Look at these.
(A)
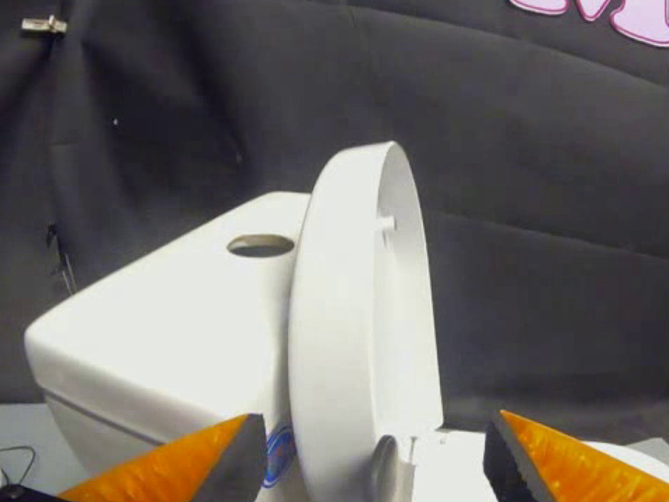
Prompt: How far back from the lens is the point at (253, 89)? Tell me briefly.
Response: The point at (253, 89) sits about 30.0 inches away.

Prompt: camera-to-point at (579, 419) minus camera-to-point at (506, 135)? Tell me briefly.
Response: 7.2 inches farther.

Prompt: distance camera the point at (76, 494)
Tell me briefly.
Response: 3.5 inches from the camera.

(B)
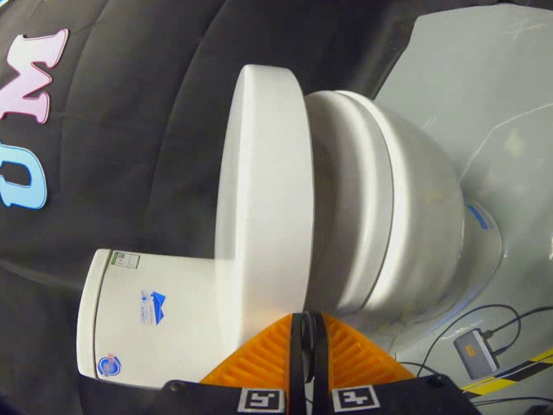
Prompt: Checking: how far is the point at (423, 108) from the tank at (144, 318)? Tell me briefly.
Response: Roughly 29.0 inches.

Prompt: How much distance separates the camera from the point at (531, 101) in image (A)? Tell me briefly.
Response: Somewhere near 26.9 inches.

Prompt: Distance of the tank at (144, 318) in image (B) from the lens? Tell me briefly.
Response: Looks like 15.6 inches.

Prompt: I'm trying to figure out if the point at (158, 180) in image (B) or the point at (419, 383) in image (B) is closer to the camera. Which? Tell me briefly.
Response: The point at (419, 383) in image (B) is in front.

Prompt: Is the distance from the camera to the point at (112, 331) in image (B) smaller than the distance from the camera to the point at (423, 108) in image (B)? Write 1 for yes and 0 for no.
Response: 1

